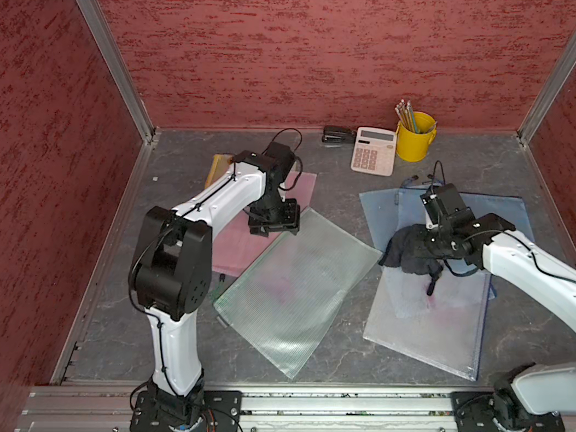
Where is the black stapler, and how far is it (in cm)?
(332, 136), 120.5 cm
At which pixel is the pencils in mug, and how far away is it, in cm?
(405, 111), 105.6 cm
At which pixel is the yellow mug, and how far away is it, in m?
(412, 145), 1.123 m
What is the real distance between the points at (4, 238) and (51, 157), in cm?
19.2
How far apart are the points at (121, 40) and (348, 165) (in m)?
0.685
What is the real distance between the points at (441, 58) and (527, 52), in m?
0.224
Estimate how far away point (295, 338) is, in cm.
84.1
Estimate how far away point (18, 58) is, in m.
0.736
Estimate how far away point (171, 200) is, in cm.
106.9
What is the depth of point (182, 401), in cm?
63.4
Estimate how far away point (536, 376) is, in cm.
60.9
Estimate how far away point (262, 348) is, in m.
0.829
